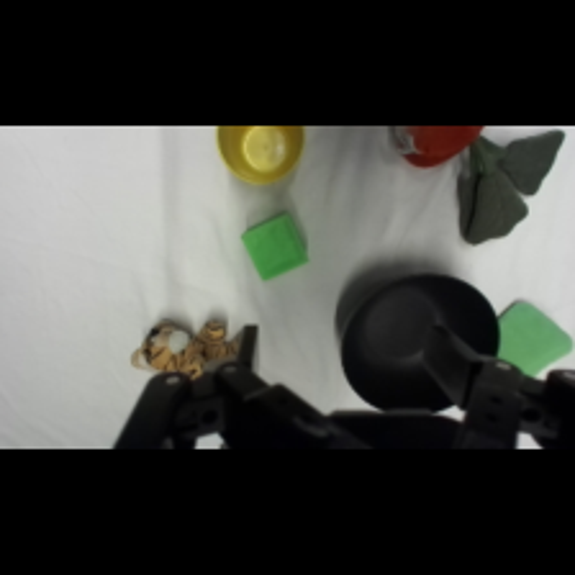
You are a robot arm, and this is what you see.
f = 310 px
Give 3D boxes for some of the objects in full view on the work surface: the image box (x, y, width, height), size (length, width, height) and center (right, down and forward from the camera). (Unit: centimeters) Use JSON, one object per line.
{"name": "dark green leaf", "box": [465, 172, 64, 72], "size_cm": [7.2, 5.7, 4.3], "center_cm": [22.6, -8.6, 34.3]}
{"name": "dark green leaf", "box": [457, 175, 23, 61], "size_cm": [6.3, 0.9, 3.5], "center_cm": [20.0, -9.0, 34.6]}

